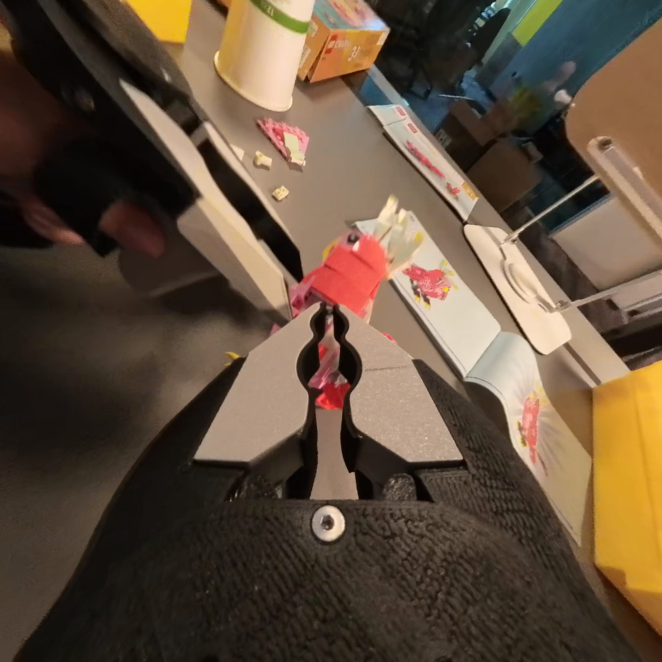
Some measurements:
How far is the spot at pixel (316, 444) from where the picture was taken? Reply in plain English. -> The z-distance from the camera to the spot at pixel (316, 444) is 18 cm.
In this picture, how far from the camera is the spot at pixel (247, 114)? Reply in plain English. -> The depth of the spot at pixel (247, 114) is 29 cm.
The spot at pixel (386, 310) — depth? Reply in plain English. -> From where the picture was taken, the spot at pixel (386, 310) is about 27 cm away.
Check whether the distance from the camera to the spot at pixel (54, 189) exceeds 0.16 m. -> No.
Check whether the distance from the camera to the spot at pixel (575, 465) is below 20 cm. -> No.
